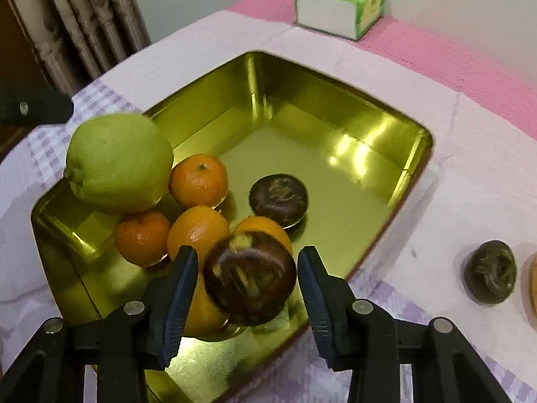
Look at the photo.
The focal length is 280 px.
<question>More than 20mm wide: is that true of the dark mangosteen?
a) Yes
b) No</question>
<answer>a</answer>
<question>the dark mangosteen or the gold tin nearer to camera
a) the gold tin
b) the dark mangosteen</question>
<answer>b</answer>
